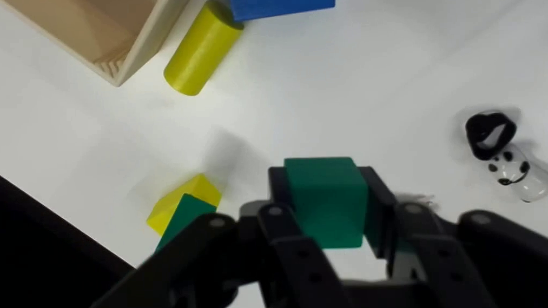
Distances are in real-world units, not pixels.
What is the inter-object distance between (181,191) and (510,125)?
24.5 cm

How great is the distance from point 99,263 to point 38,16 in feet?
5.09

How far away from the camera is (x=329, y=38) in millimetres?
263

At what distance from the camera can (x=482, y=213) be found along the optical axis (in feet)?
0.41

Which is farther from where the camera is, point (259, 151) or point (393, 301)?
point (259, 151)

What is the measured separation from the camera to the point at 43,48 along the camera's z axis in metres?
0.29

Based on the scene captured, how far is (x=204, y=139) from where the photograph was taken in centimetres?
32.1

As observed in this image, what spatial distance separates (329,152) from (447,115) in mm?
87

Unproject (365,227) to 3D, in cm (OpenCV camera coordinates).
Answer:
(3.5, 2.8, 15.5)

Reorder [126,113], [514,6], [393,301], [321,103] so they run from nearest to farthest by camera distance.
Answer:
[393,301]
[514,6]
[321,103]
[126,113]

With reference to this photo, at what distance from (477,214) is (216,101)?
0.21 m

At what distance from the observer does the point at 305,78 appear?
0.28 meters

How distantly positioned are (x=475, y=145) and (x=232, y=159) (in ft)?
0.59

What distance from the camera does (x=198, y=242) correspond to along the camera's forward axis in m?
0.11

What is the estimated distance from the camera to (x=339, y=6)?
0.25 m

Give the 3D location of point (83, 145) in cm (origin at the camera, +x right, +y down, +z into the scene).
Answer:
(-16.8, -0.7, 34.1)

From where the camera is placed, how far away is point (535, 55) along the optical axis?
9.97 inches

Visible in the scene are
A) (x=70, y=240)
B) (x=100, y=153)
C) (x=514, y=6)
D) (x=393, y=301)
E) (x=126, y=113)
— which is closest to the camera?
(x=393, y=301)

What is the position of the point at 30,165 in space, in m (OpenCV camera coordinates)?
(-0.229, 0.010, 0.360)

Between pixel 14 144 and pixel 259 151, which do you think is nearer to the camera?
pixel 259 151

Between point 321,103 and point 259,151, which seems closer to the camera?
point 321,103

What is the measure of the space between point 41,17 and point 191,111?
0.12 meters

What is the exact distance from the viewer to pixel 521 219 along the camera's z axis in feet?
1.07
